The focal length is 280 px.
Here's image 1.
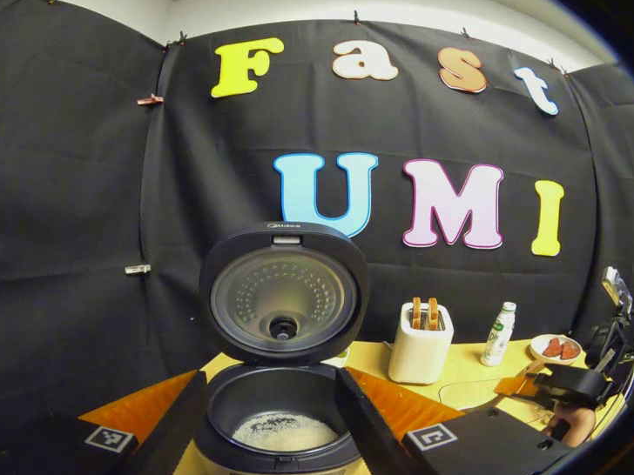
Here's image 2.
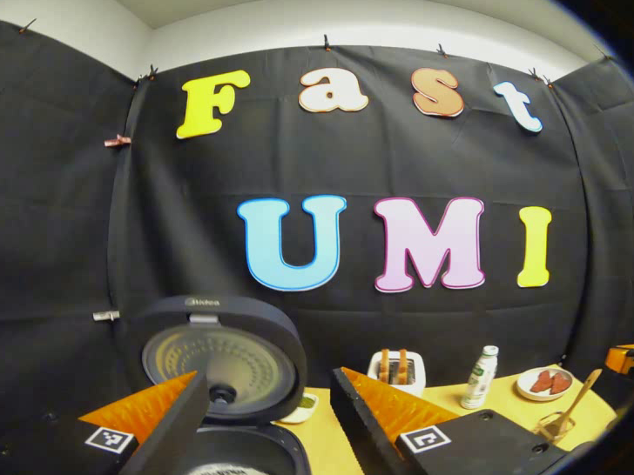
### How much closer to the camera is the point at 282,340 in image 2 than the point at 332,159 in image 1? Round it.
59 cm

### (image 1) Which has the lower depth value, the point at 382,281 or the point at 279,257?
the point at 279,257

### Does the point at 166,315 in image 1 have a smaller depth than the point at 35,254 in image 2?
no

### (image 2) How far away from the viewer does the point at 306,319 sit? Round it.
approx. 82 cm

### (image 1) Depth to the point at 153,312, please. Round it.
approx. 92 cm

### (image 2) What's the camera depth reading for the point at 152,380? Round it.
approx. 29 cm

